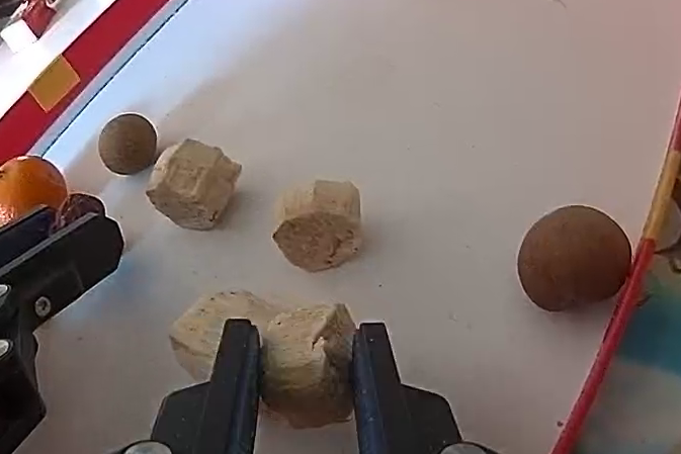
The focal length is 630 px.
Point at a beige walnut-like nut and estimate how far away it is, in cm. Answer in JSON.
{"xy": [320, 216], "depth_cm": 15.7}
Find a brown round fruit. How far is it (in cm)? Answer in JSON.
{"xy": [573, 253], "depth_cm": 12.4}
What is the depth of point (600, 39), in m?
0.187
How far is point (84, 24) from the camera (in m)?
2.846
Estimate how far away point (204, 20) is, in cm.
30.0
